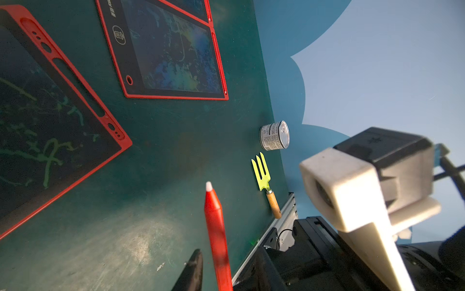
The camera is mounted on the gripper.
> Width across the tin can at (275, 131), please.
Looks like 8.8 cm.
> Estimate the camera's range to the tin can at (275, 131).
The tin can at (275, 131) sits about 43.7 cm away.
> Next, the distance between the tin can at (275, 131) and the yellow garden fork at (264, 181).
Approximately 13.2 cm.
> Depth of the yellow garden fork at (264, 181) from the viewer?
It's 46.0 cm away.
